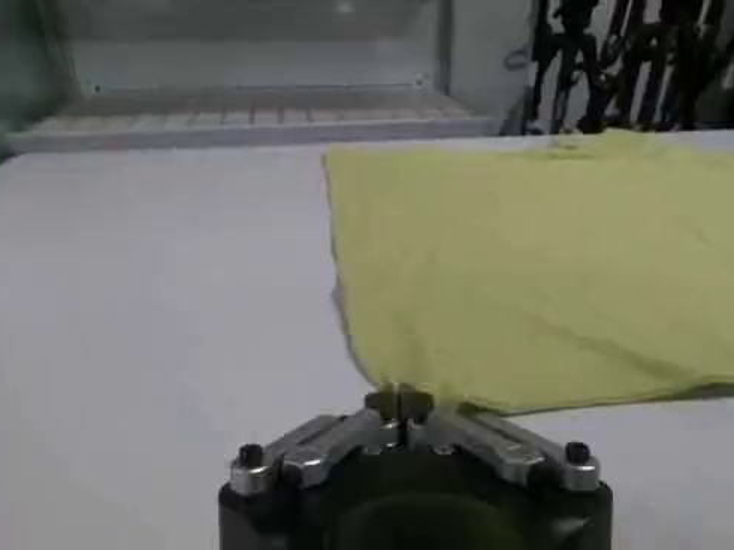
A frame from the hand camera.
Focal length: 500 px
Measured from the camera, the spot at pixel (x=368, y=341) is 11 in away.
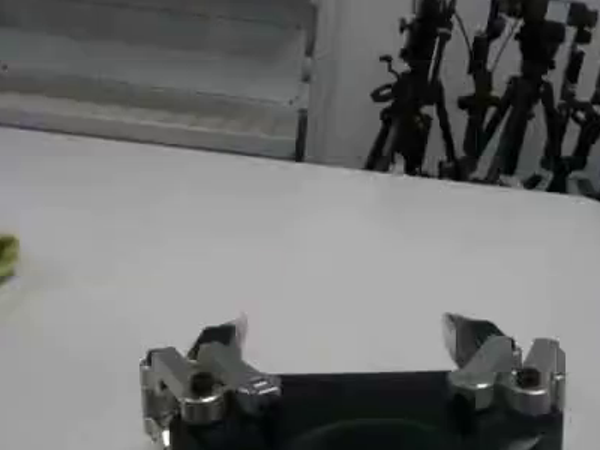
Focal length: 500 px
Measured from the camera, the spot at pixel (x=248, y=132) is 42 in away.
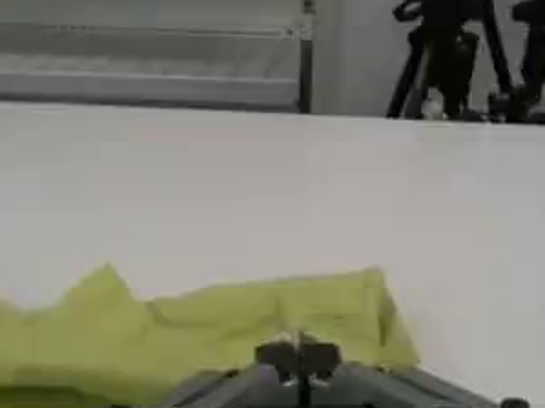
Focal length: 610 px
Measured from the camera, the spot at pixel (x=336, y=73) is 55 in away.
